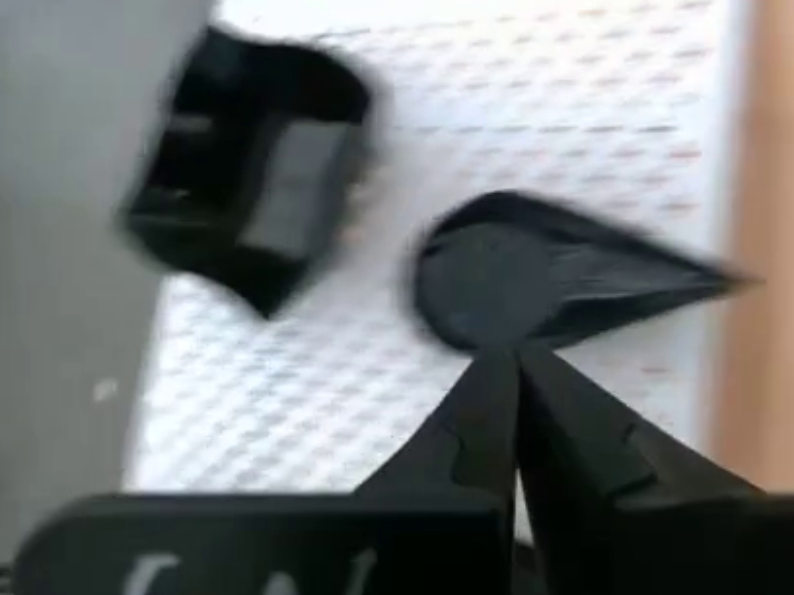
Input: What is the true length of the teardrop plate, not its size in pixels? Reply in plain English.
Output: Approximately 3.0 inches.
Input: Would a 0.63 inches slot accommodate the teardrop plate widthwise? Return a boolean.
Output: false
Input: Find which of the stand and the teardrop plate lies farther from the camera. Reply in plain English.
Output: My answer is the stand.
